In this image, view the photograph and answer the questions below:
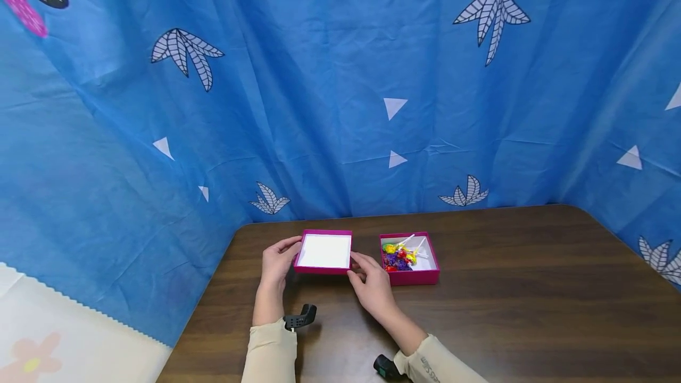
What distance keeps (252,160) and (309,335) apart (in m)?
0.476

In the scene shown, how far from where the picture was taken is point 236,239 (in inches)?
28.74

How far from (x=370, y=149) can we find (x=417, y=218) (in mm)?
303

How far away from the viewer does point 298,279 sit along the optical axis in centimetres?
59.5

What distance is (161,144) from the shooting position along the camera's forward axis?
1.606 ft

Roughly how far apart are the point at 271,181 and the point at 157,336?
0.435m

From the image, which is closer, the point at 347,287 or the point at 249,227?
the point at 347,287

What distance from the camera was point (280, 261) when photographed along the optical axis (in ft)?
1.659

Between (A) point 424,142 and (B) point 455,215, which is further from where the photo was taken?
(B) point 455,215

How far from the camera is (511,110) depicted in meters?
0.551

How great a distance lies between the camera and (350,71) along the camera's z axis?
0.483 meters

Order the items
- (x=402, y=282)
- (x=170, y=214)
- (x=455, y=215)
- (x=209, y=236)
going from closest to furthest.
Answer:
(x=170, y=214) → (x=402, y=282) → (x=209, y=236) → (x=455, y=215)

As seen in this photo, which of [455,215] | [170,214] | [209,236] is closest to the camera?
[170,214]

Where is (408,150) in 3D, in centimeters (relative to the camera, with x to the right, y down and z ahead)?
(16.7, -11.5, 60.7)

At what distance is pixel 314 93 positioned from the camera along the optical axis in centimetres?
49.7

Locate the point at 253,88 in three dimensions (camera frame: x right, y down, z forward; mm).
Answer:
(-187, -245, 522)

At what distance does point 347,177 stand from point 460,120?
0.302 metres

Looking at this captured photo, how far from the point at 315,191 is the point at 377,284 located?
341mm

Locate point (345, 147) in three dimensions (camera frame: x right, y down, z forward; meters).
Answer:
(0.010, -0.116, 0.579)

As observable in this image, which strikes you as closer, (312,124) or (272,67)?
(272,67)

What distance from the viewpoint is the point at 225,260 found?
2.233 feet

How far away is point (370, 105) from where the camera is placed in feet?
1.721

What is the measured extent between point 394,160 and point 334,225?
0.987 ft
